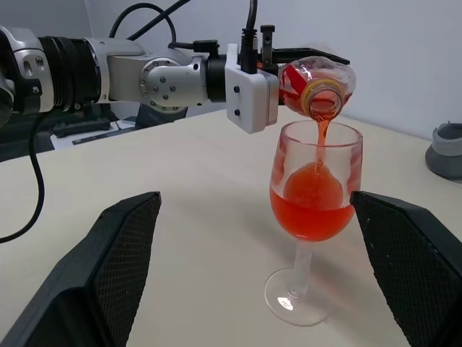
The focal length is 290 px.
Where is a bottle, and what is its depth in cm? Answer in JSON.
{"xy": [316, 87], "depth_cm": 21.4}
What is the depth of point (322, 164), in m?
0.196
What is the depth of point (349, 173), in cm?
19.7
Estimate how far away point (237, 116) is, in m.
0.247
